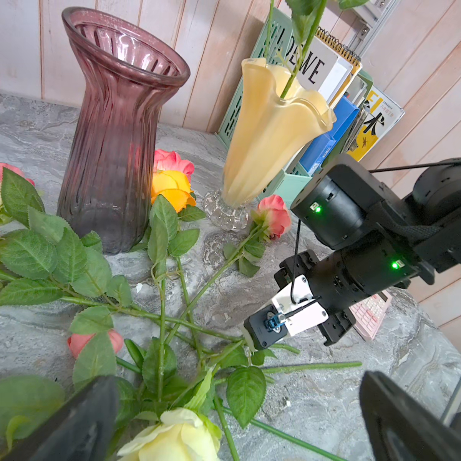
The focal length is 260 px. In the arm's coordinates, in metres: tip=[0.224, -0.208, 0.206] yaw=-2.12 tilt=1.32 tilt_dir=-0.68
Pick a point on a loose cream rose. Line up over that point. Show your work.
Loose cream rose: at (176, 435)
Spot straight below the gripper: (164, 442)
Gap right in the picture ≈ 0.007 m
Gap up in the picture ≈ 0.004 m
Picture right, in the arm's axes = (cos(yaw), sin(yaw)) = (cos(-2.12), sin(-2.12)) = (-0.522, -0.853)
Picture up, in the arm's axes = (-sin(yaw), cos(yaw)) = (0.853, -0.522)
Move = gap right × picture right + gap up × picture up = 0.007 × (-0.522, -0.853) + 0.004 × (0.853, -0.522) = (0.000, -0.008) m
New position = tip + move = (0.224, -0.208) + (0.000, -0.008) = (0.224, -0.216) m
Distance to move = √(0.000² + (-0.008)²) = 0.008 m
Lined up before moving (within 0.02 m)? 0.008 < 0.02, so yes
